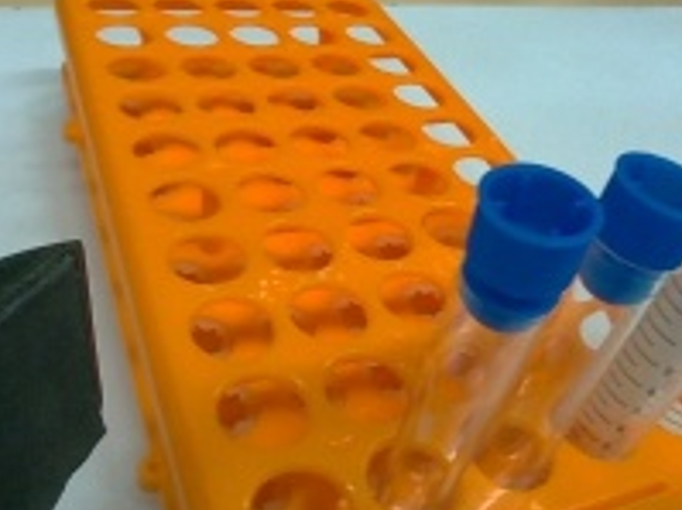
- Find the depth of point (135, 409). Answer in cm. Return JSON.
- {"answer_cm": 20.2}
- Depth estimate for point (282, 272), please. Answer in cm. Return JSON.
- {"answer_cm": 18.0}
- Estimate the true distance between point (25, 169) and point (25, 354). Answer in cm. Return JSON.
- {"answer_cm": 21.2}
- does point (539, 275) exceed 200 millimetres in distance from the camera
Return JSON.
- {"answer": false}
